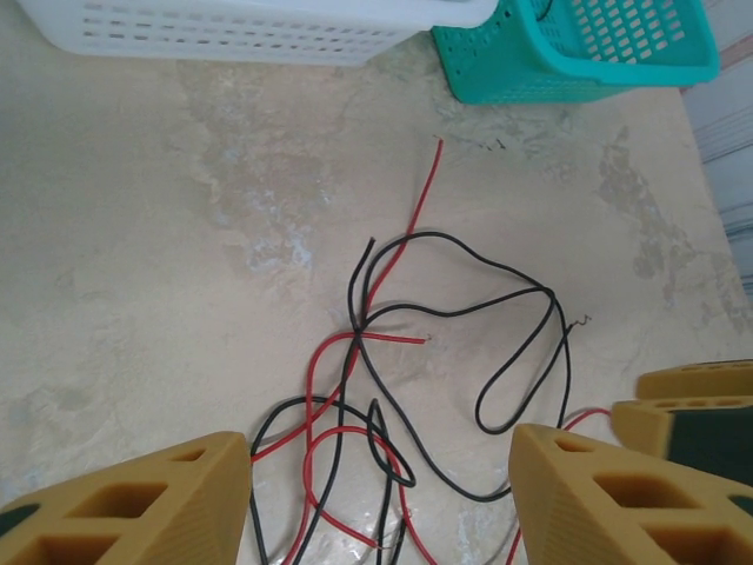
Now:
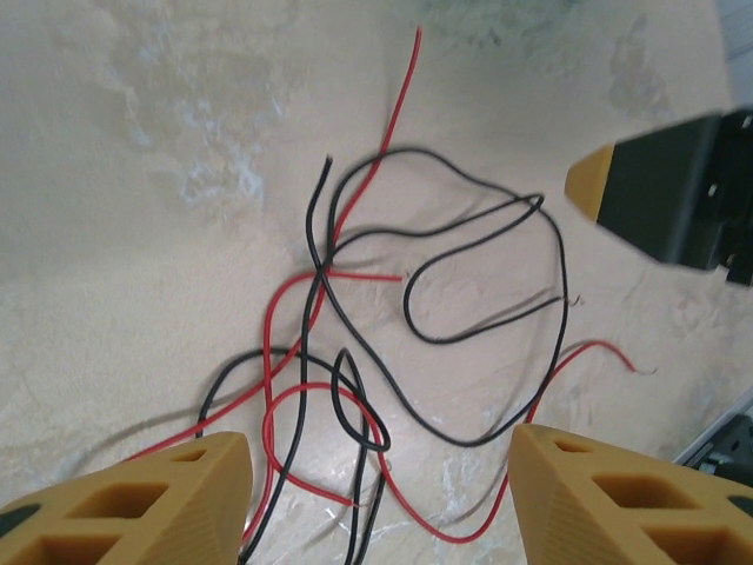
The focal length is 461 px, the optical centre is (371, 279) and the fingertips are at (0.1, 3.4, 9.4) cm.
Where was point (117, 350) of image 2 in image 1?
[187, 389]
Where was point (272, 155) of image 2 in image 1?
[320, 235]
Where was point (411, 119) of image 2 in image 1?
[432, 209]
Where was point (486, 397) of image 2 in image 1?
[497, 454]
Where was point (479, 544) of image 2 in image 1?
out of view
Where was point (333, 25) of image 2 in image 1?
[371, 134]
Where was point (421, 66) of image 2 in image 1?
[442, 167]
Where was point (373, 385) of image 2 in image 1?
[397, 436]
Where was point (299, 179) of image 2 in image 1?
[340, 254]
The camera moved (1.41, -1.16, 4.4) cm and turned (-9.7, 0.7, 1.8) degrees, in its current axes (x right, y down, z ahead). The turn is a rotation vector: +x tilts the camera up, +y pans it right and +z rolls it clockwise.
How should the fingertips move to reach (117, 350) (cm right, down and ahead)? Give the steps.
Match in image 1: (187, 389)
Lens distortion: small
With the camera's turn undone = (187, 389) rotated by (9.7, -0.7, -1.8) degrees = (188, 315)
Disparity in x = 188 − 117 = 71 px
Pixels from centre = 188 − 371 = -183 px
Depth = (focal length × move right − pixels from centre × move ahead) / disparity = (461 × 1.41 − (-183) × 4.4) / 71 = (650.01 − (-805.2)) / 71 = 1455.21 / 71 = 20.5 cm
Right of the camera ≈ -11.4 cm
Down from the camera ≈ 3.2 cm
Offset = (right, down, depth) − fingertips = (-11.4, 3.2, 20.5) − (0.1, 3.4, 9.4) = (-11.5, -0.2, 11.1) cm
Would closing now pinch that exact spot? no
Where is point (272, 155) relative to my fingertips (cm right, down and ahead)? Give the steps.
Match in image 1: (320, 235)
Lens distortion: small
With the camera's turn undone = (320, 235) rotated by (9.7, -0.7, -1.8) degrees = (310, 156)
Disparity in x = 310 − 272 = 38 px
Pixels from centre = 310 − 371 = -61 px
Depth = (focal length × move right − pixels from centre × move ahead) / disparity = (461 × 1.41 − (-61) × 4.4) / 38 = (650.01 − (-268.4)) / 38 = 918.41 / 38 = 24.2 cm
Right of the camera = (x − centre x) × depth / focal length = (272 − 371) × 24.2 / 461 = -5.2 cm
Down from the camera = (y − centre y) × depth / focal length = (155 − 279) × 24.2 / 461 = -6.5 cm
Offset = (right, down, depth) − fingertips = (-5.2, -6.5, 24.2) − (0.1, 3.4, 9.4) = (-5.3, -9.9, 14.8) cm
Would closing now pinch that exact spot? no
